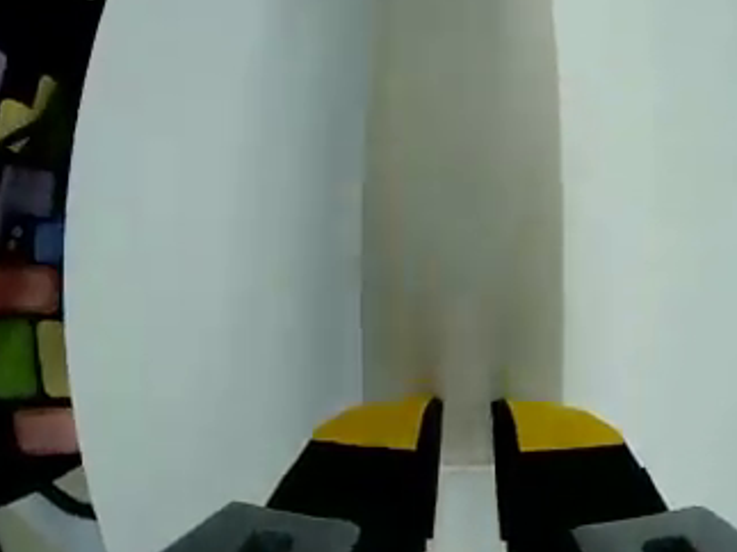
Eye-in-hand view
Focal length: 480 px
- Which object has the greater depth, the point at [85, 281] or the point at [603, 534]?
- The point at [85, 281]
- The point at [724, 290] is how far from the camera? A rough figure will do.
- Approx. 0.13 m
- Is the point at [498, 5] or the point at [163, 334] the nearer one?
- The point at [498, 5]
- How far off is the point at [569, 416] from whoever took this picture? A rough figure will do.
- Approx. 0.09 m
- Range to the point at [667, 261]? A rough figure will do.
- Approx. 0.14 m
